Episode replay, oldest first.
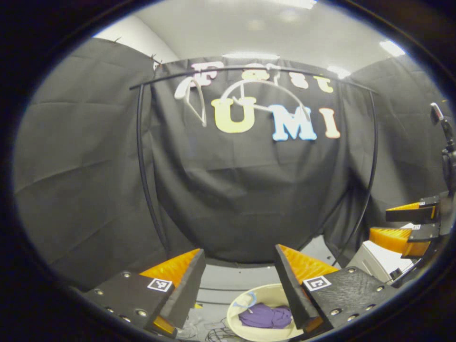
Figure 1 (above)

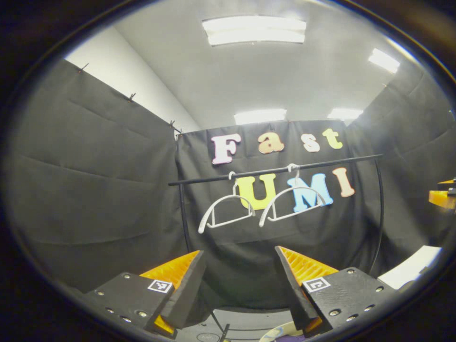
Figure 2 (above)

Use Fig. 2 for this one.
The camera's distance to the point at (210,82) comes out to 195.7 centimetres.
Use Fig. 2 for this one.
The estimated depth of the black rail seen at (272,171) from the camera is 59.2 centimetres.
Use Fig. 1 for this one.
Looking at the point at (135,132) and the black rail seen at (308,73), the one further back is the point at (135,132).
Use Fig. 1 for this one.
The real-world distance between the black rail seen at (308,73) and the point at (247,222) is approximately 111.5 centimetres.
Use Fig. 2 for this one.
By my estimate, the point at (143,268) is 65.3 centimetres from the camera.
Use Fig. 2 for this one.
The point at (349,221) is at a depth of 93.8 centimetres.
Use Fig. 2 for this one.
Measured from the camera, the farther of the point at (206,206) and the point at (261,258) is the point at (206,206).
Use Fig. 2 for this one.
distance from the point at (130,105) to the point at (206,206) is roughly 112.9 centimetres
